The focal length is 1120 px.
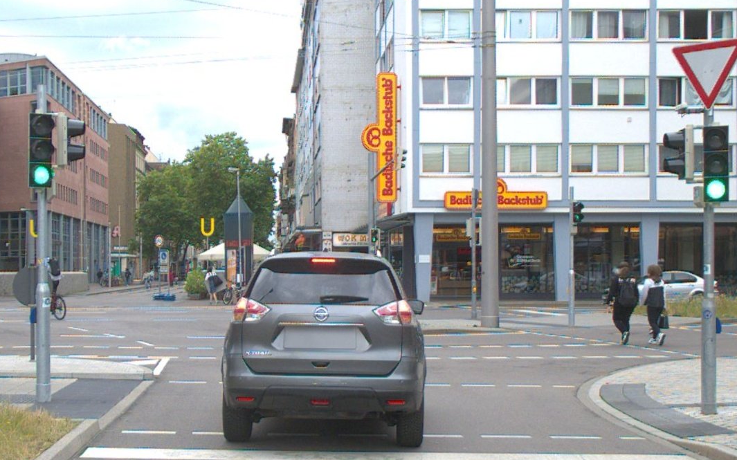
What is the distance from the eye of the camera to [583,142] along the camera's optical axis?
50.1m

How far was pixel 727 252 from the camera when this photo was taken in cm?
5735

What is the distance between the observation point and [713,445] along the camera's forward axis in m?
10.0

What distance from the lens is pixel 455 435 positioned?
10.8 meters

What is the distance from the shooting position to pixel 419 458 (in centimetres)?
939

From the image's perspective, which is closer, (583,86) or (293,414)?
(293,414)

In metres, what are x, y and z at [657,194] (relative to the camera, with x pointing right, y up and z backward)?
(12.70, 1.47, -50.30)

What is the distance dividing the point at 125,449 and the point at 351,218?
54078 millimetres

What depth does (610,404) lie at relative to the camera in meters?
13.7

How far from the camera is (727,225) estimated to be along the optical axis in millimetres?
57050

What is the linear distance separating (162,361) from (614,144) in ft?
116

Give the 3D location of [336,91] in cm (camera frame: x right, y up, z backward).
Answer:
(-182, 744, -6358)

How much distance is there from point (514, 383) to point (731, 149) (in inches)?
1483

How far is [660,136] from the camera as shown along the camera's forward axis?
50.3 meters

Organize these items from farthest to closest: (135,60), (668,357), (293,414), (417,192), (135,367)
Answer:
(417,192)
(135,60)
(668,357)
(135,367)
(293,414)

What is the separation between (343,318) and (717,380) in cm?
887

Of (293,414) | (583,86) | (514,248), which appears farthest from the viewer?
(514,248)

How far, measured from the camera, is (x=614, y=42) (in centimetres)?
5028

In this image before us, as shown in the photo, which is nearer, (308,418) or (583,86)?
(308,418)

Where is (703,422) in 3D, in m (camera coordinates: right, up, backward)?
(3.49, -1.92, -11.87)

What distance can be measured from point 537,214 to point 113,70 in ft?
79.7

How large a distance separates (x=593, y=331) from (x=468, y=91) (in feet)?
74.6
